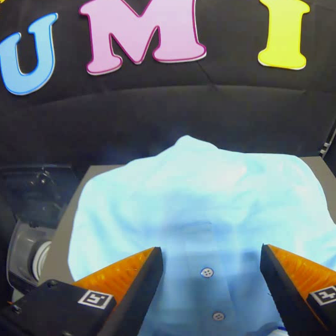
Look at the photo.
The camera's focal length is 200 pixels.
### Camera distance of the surface at [134, 59]? Tell me briefly.
It's roughly 50 centimetres from the lens.

### Depth estimate for the surface at [125, 29], please. Tell me briefly.
44 centimetres, roughly.

### What is the distance between the camera and the surface at [264, 28]? Tell me briefly.
Close to 40 centimetres.

### Which one's further back, the surface at [100, 25] or the surface at [70, 75]? Tell me briefly.
Probably the surface at [70, 75].

### The surface at [126, 265] is it farther from camera than the surface at [317, 172]?
No.

### How far apart are the surface at [317, 172] and the surface at [125, 29] in real space, point to point? Tell me briefly.
About 60 centimetres.

